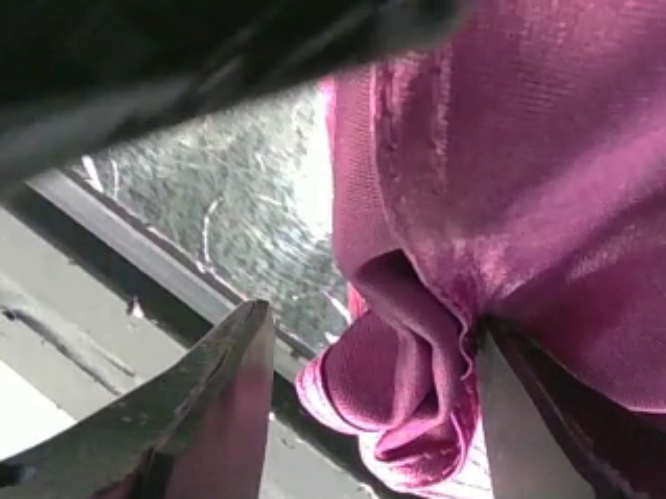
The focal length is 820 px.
distance pixel (203, 456) and pixel (101, 163)
Report lengths in cm. Round it. Digits only.
12
distance pixel (656, 24) and pixel (32, 401)
Report lengths in cm. Round it. Digits only.
34
distance pixel (147, 318) and pixel (257, 466)
Report lengths in cm. Round it. Digits only.
12
